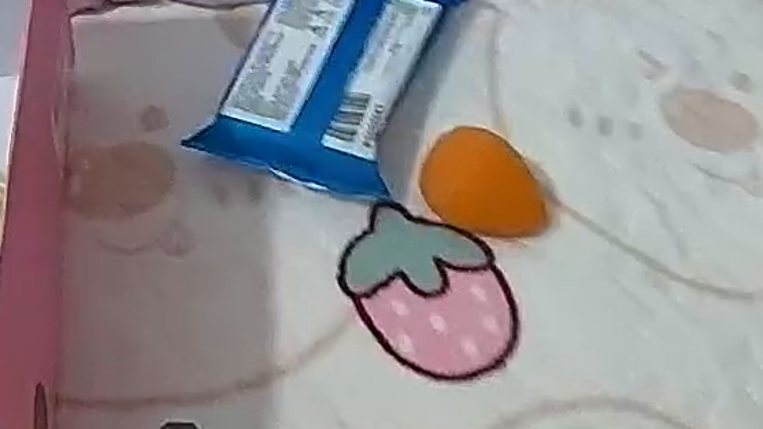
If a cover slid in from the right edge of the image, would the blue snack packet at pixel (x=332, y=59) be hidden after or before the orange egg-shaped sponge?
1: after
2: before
1
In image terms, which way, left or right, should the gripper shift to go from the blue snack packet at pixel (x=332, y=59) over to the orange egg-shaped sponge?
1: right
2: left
1
